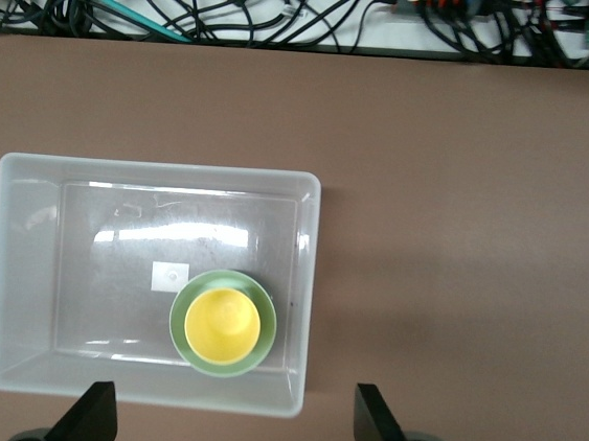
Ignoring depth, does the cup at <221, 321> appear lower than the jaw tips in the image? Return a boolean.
False
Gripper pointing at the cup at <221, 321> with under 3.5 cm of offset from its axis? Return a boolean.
False
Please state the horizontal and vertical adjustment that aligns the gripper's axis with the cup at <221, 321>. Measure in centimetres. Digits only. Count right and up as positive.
-3.3, -3.3
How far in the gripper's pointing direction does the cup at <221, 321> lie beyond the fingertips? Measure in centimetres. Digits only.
27.0
